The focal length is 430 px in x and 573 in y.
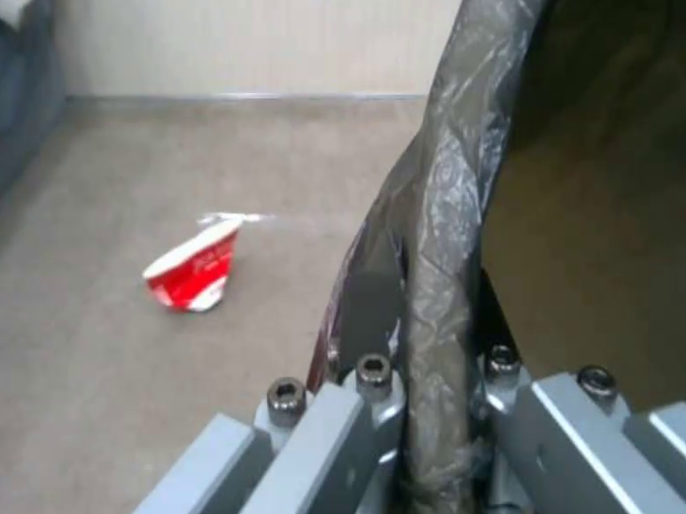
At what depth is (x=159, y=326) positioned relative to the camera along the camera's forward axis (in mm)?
669

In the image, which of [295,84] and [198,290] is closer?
[198,290]

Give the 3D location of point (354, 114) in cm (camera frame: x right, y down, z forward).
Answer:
(3.1, -28.4, 116.7)

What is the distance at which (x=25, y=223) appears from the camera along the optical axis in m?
0.80

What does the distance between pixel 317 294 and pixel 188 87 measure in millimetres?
671

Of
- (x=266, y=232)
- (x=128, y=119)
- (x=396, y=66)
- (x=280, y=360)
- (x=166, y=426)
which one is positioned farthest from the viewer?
(x=396, y=66)

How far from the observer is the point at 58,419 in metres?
0.56

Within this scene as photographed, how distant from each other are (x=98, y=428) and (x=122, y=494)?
0.09 meters

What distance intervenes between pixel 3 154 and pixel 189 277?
0.46 metres

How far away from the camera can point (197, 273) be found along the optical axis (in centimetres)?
67.8

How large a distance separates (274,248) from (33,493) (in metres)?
0.44

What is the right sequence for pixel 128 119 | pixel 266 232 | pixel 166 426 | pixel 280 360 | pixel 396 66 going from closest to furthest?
pixel 166 426
pixel 280 360
pixel 266 232
pixel 128 119
pixel 396 66

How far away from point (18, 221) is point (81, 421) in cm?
41.3

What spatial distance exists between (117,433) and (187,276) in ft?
0.63

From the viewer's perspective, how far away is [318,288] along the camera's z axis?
74.6cm

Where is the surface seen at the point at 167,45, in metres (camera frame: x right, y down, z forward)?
(-0.437, -0.396, 1.096)

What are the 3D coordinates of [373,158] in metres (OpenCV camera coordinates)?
(0.073, -0.174, 1.029)

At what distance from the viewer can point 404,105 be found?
4.000 ft

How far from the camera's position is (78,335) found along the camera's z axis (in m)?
0.65

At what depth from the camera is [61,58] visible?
3.525ft

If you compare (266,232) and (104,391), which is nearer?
(104,391)

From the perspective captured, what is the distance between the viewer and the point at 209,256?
68.1 cm

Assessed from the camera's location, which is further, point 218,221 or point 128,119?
point 128,119
